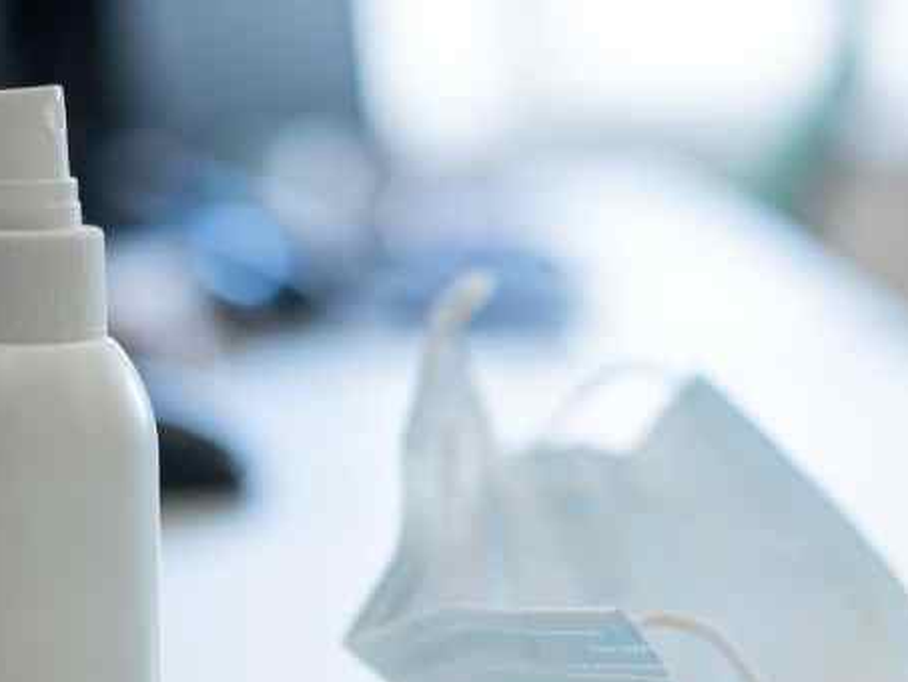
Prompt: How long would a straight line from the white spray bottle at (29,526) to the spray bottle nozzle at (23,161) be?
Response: About 6.4 centimeters.

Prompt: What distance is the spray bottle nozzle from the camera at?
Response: About 64.8 centimeters.

